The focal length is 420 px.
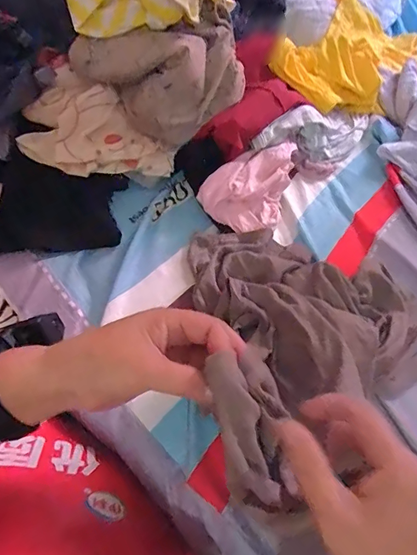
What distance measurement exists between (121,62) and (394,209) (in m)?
0.381

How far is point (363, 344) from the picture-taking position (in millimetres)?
370

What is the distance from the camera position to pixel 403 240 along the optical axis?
0.511m

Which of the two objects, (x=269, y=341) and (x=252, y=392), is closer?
(x=252, y=392)

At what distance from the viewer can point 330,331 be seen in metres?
0.374

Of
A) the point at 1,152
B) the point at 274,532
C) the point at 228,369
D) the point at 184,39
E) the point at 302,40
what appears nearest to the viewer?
the point at 228,369

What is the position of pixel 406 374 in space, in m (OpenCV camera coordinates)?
(0.195, 0.095, 0.408)

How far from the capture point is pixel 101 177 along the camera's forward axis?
51.7 cm

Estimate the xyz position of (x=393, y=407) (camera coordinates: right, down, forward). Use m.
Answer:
(0.174, 0.123, 0.392)

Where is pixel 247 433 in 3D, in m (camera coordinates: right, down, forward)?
(0.026, 0.102, 0.272)

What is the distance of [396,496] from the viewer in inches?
8.52

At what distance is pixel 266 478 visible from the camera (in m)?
0.276

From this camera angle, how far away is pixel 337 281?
17.01 inches

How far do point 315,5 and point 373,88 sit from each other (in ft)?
0.596

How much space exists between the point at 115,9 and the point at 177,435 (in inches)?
17.71

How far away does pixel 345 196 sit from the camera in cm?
56.1

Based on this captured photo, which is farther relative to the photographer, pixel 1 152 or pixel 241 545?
pixel 1 152

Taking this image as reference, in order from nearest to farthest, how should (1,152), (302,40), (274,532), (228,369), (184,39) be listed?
1. (228,369)
2. (274,532)
3. (184,39)
4. (1,152)
5. (302,40)

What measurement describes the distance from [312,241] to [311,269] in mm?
70

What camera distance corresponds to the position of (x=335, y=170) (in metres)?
0.585

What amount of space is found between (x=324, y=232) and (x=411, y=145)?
18.6cm

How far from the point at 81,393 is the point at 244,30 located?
57.0 cm

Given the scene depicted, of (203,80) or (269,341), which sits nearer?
(269,341)
